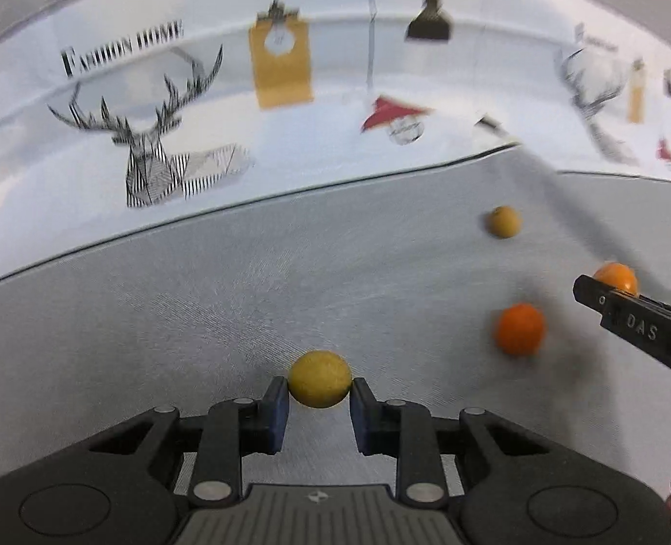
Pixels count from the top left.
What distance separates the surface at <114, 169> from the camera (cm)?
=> 29.7
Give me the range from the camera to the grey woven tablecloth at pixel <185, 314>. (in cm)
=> 23.0
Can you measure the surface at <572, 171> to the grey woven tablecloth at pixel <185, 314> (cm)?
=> 44.3
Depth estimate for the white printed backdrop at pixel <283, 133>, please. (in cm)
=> 33.2
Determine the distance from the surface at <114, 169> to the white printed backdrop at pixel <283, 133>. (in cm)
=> 17.1
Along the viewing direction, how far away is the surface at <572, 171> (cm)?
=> 36.2
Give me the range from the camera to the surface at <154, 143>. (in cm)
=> 31.4
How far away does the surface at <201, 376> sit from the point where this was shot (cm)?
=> 20.8
